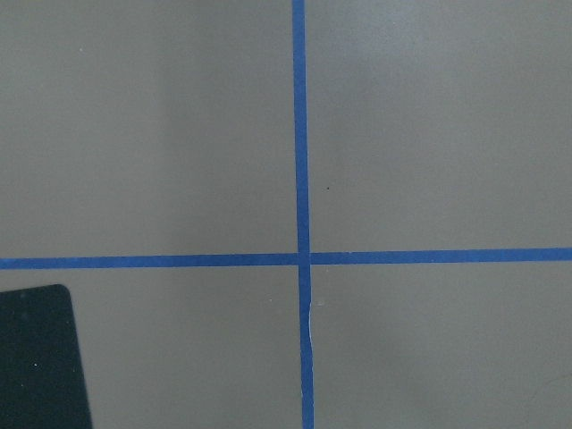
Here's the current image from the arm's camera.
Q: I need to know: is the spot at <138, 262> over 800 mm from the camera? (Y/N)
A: N.
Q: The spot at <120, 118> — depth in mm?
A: Approximately 351 mm.
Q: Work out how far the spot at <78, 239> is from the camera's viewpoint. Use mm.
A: Approximately 360 mm.
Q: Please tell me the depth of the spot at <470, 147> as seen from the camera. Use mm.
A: Approximately 318 mm.
